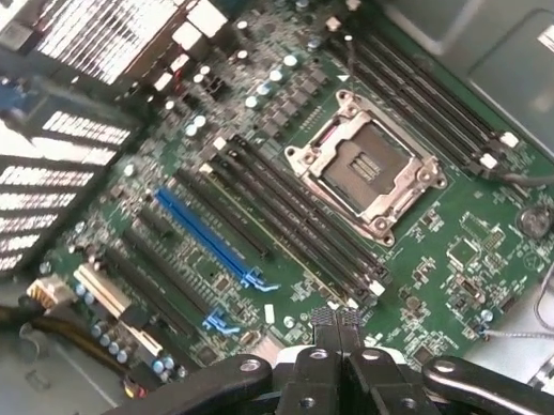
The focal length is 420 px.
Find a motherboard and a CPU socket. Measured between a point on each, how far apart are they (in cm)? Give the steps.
Motherboard: pixel (313, 169), depth ≈ 30.4 cm
CPU socket: pixel (360, 164), depth ≈ 30.5 cm
Difference across the image ≈ 3.4 cm
Depth difference = 30.5 − 30.4 = 0.1 cm
Total distance = √(difference across the image² + depth difference²) = √(3.4² + 0.1²) = 3.4 cm
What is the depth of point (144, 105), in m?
0.319
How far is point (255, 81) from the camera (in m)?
0.314
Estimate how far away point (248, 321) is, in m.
0.311
